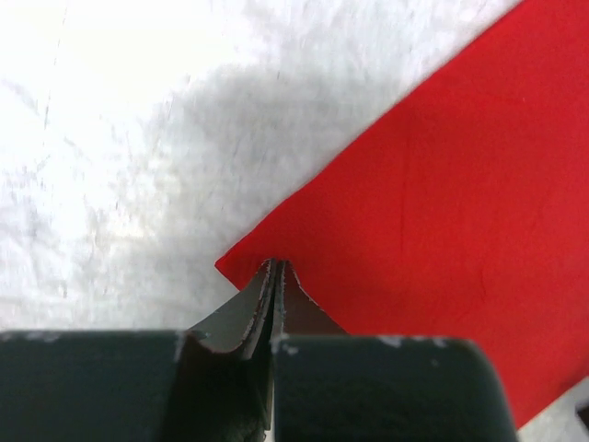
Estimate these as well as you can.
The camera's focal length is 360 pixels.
<question>Along the viewing direction, how far away is the spot at [380, 392]?
A. 0.9 centimeters B. 1.7 centimeters C. 3.0 centimeters D. 5.3 centimeters</question>
<answer>C. 3.0 centimeters</answer>
<question>How far is the spot at [164, 274] from me, looking through this camera?
A. 3.7 centimeters B. 14.5 centimeters C. 7.3 centimeters</question>
<answer>B. 14.5 centimeters</answer>
<question>Depth estimate for the spot at [118, 181], please.
A. 59.6 centimeters B. 126.8 centimeters C. 28.0 centimeters D. 13.2 centimeters</question>
<answer>D. 13.2 centimeters</answer>
